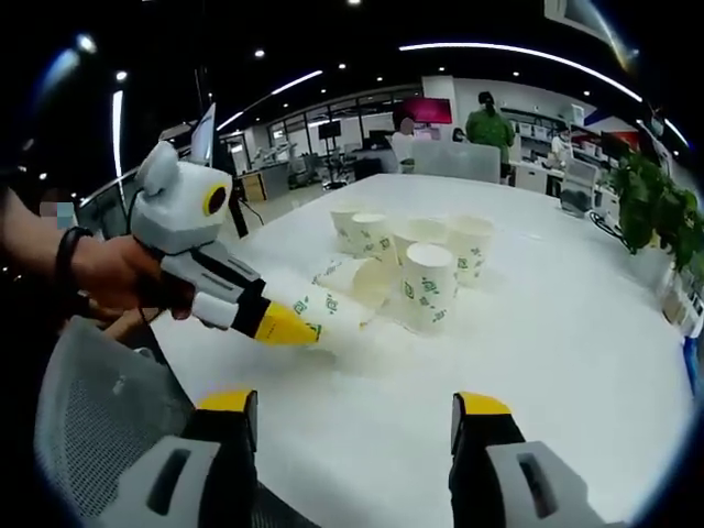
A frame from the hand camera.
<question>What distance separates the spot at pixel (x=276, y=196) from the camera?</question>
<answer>Along the camera's viewing axis, the spot at pixel (x=276, y=196) is 421.8 centimeters out.</answer>
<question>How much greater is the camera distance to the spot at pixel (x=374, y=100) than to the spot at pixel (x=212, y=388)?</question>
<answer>The difference in camera distance, the spot at pixel (x=374, y=100) minus the spot at pixel (x=212, y=388), is 377.5 centimeters.</answer>
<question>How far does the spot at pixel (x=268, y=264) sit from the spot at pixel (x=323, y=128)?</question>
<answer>The 3D distance between the spot at pixel (x=323, y=128) and the spot at pixel (x=268, y=264) comes to 390.1 centimeters.</answer>
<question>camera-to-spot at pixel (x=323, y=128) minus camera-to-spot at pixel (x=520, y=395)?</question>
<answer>Seen from the camera, the spot at pixel (x=323, y=128) lies further off than the spot at pixel (x=520, y=395) by about 317.5 centimeters.</answer>
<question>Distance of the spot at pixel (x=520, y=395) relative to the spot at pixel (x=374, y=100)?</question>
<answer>The distance from the spot at pixel (x=374, y=100) to the spot at pixel (x=520, y=395) is 563.5 centimeters.</answer>
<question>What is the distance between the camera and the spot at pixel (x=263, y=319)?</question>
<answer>The scene depth at the spot at pixel (x=263, y=319) is 15.9 centimeters.</answer>
